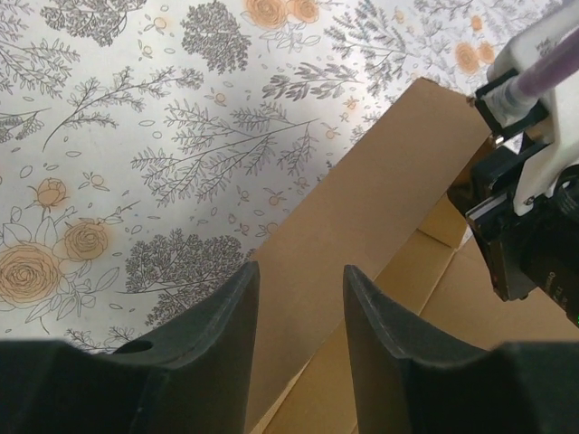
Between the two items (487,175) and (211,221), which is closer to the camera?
(487,175)

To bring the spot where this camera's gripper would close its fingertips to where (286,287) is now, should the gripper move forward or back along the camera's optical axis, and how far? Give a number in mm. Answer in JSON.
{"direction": "forward", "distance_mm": 76}

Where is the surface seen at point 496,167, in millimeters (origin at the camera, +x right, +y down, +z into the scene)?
(99, -24, 180)

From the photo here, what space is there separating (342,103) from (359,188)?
6.73 inches

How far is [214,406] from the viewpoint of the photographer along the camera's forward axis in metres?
0.08

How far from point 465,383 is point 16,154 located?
307mm

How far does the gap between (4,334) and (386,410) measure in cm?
27.7

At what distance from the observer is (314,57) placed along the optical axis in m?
0.37

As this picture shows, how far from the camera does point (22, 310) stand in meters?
0.26

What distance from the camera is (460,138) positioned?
0.22m

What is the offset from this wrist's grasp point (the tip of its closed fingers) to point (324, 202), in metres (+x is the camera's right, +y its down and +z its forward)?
(0.016, -0.029, 0.089)

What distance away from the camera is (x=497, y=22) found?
1.627 ft

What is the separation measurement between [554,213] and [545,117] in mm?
57

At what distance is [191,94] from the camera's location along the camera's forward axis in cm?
31.9

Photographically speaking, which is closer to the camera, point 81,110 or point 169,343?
point 169,343

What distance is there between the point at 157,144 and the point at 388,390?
0.28 m

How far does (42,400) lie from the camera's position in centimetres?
3.3

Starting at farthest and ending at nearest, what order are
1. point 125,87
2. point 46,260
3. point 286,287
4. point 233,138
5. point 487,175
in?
point 233,138, point 125,87, point 46,260, point 286,287, point 487,175

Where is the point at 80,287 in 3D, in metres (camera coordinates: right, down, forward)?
(-0.145, 0.049, 0.275)

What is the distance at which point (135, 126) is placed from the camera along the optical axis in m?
0.30

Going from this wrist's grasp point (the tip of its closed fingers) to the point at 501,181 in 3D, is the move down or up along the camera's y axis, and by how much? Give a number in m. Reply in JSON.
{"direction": "up", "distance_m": 0.037}

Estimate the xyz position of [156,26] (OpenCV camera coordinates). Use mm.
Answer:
(-104, -150, 312)

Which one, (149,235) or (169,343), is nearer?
(169,343)

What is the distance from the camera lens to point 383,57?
40.8 cm

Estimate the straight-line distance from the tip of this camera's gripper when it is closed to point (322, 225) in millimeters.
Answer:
89

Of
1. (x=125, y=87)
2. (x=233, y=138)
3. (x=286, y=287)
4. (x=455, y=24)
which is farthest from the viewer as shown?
(x=455, y=24)

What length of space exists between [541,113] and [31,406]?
164mm
